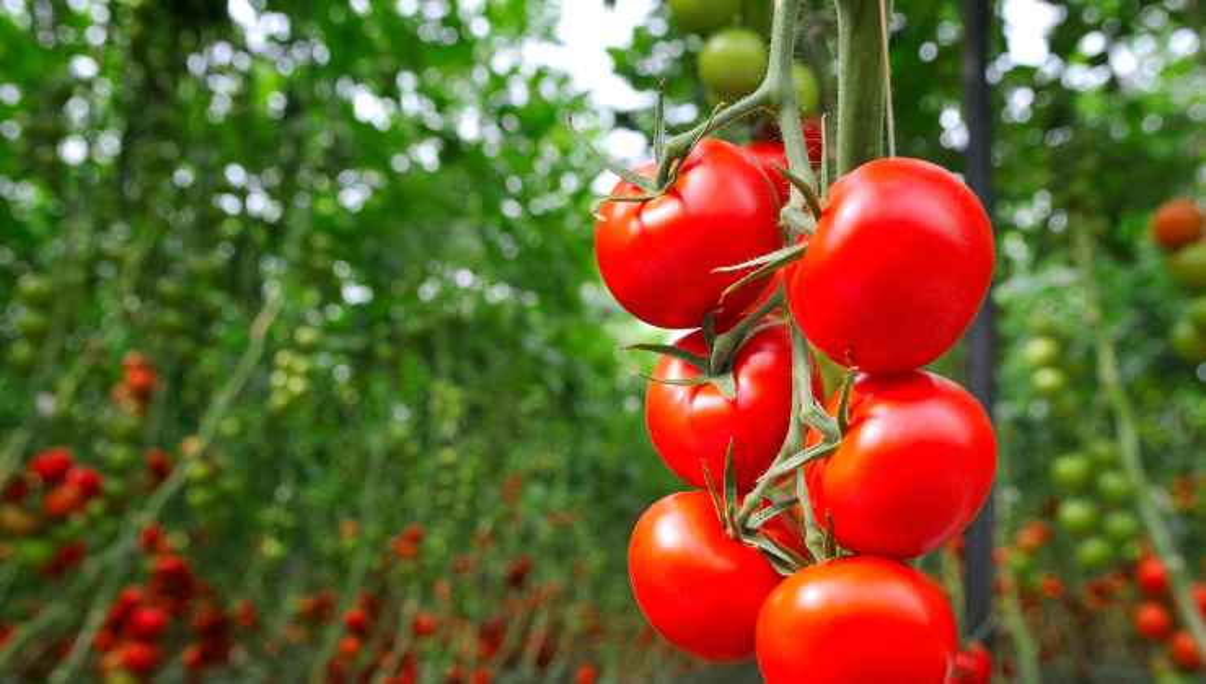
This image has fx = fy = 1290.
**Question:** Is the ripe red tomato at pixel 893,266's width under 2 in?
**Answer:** Nope.

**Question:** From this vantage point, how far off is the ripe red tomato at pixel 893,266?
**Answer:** That's 45 cm.

